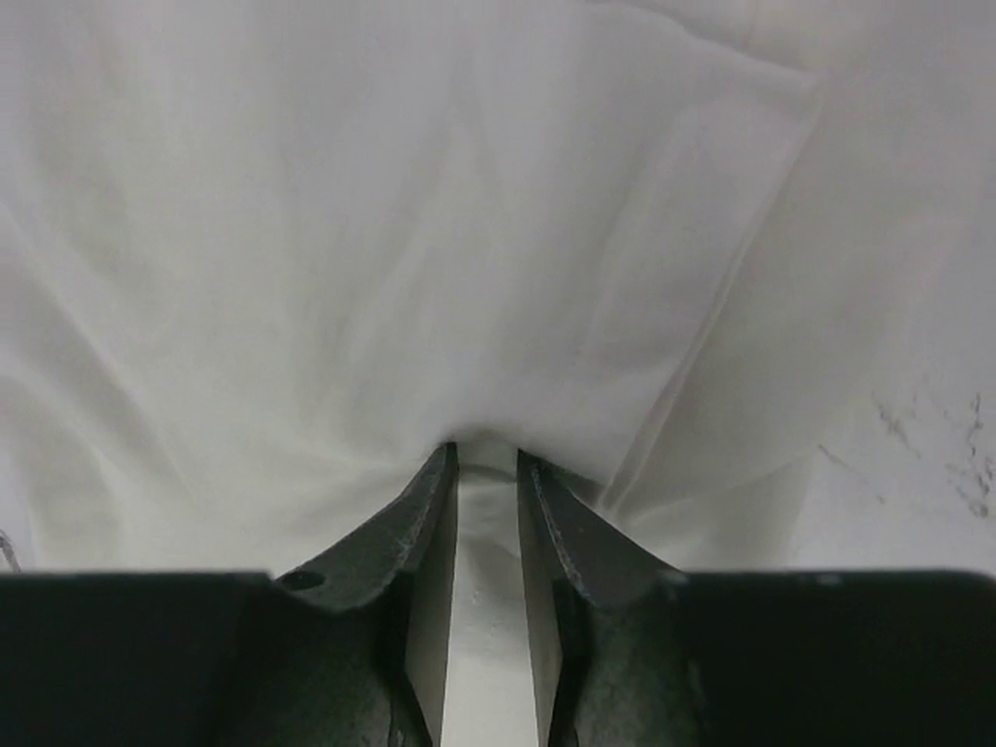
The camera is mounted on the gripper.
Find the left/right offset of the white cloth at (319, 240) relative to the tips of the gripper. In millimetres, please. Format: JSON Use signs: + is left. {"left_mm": 40}
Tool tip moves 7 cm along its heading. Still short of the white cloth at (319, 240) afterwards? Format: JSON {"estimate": false}
